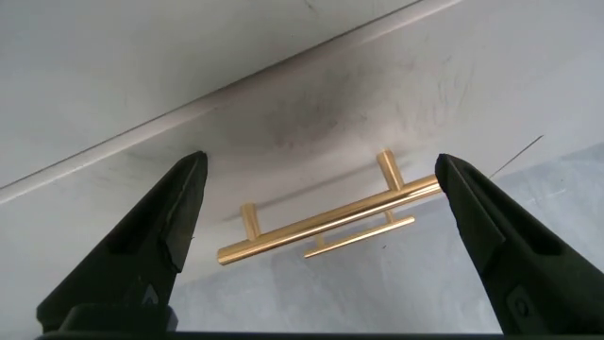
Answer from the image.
In this image, the depth of the surface at column 328, row 279 is roughly 63 cm.
Seen from the camera, the surface at column 408, row 304 lies at a depth of 57 cm.
In this image, the depth of the surface at column 326, row 298 is roughly 62 cm.
The picture puts the surface at column 590, row 192 at a depth of 53 cm.
The surface at column 403, row 302 sits 58 cm from the camera.
The distance from the camera to the surface at column 429, row 219 is 59 cm.
